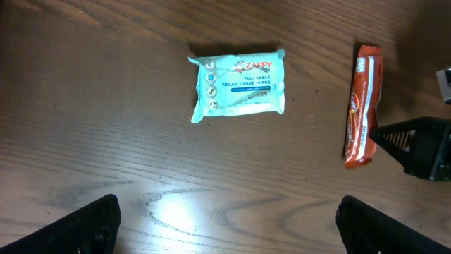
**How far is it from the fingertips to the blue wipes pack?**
0.198 m

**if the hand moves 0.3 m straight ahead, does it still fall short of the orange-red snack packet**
No

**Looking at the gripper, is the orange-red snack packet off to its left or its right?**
Right

